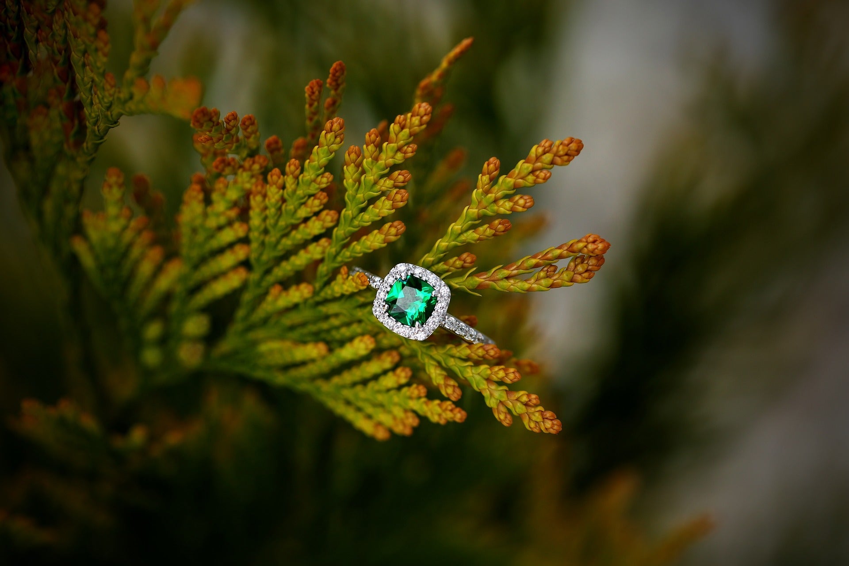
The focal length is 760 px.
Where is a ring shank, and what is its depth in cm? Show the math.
Location: (448, 319)
Opposite edges: (351, 268), (494, 343)
Apparent size = √((494 − 351)² + (343 − 268)²) = 161 px
Physical size ≈ 2.2 cm
Depth = focal length × physical size ÷ apparent size = 760 × 2.2 ÷ 161 = 10.4 cm
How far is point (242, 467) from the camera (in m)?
0.14
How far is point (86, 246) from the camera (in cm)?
10.9
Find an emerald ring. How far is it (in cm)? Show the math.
Location: (416, 304)
Opposite edges: (353, 268), (494, 343)
Apparent size = √((494 − 353)² + (343 − 268)²) = 160 px
Physical size ≈ 2.1 cm
Depth = focal length × physical size ÷ apparent size = 760 × 2.1 ÷ 160 = 10.0 cm
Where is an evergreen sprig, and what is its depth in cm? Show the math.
Location: (298, 269)
Opposite edges: (73, 243), (583, 282)
Apparent size = √((583 − 73)² + (282 − 243)²) = 511 px
Physical size ≈ 7.0 cm
Depth = focal length × physical size ÷ apparent size = 760 × 7.0 ÷ 511 = 10.4 cm
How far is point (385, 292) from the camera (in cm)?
9.9
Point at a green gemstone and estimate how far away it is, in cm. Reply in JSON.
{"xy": [411, 300], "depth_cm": 9.8}
